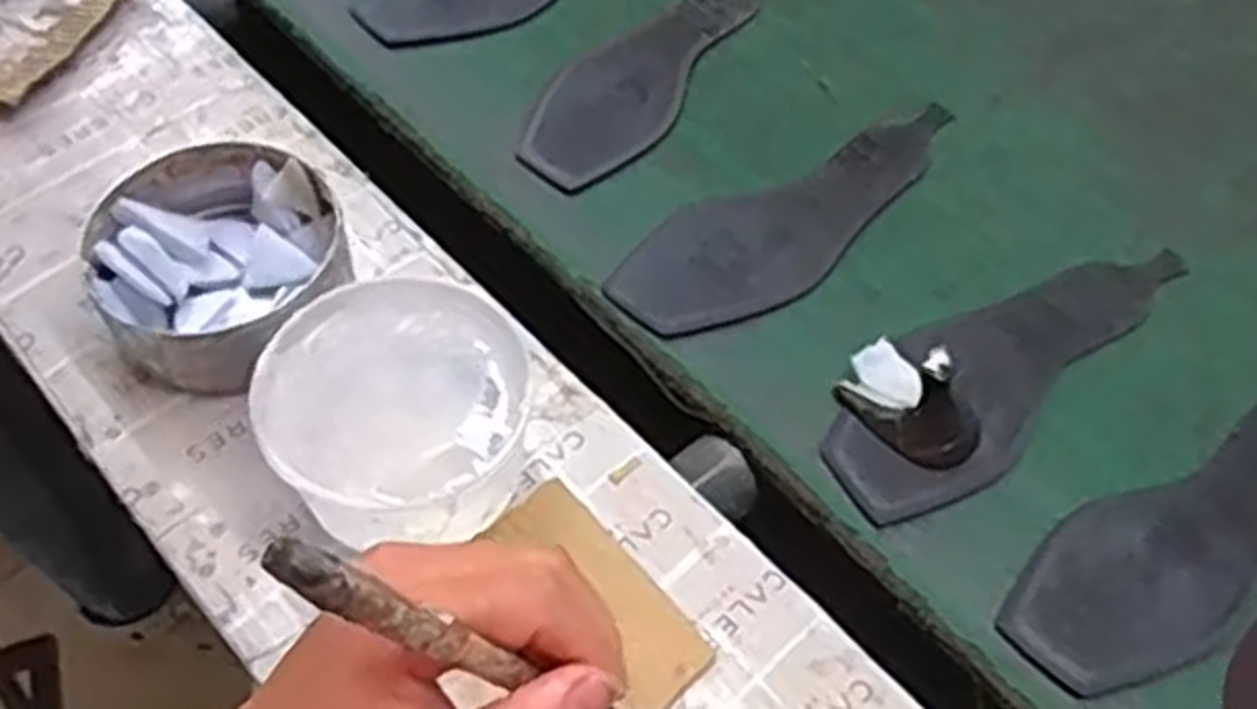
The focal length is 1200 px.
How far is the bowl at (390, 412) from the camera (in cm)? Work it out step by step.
Edge pixels: (248, 410), (530, 410)
Actual size ~ 12.4 cm
Size in the image = 530 - 248 = 282 px
Distance = focal length * actual size / size in the image = 1200 * 12.4 / 282 = 52.8 cm
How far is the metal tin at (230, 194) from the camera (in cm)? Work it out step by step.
Edge pixels: (304, 161), (119, 351)
Actual size ~ 12.8 cm
Size in the image = sqrt((304 - 119)**2 + (351 - 161)**2) = 265 px
Distance = focal length * actual size / size in the image = 1200 * 12.8 / 265 = 58.0 cm
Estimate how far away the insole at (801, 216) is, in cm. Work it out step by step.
Edge pixels: (608, 299), (928, 160)
Actual size ~ 19.2 cm
Size in the image = sqrt((928 - 608)**2 + (299 - 160)**2) = 349 px
Distance = focal length * actual size / size in the image = 1200 * 19.2 / 349 = 66.0 cm
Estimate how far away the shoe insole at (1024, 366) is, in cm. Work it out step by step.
Edge pixels: (1116, 263), (877, 525)
Actual size ~ 18.0 cm
Size in the image = sqrt((1116 - 877)**2 + (525 - 263)**2) = 355 px
Distance = focal length * actual size / size in the image = 1200 * 18.0 / 355 = 60.8 cm
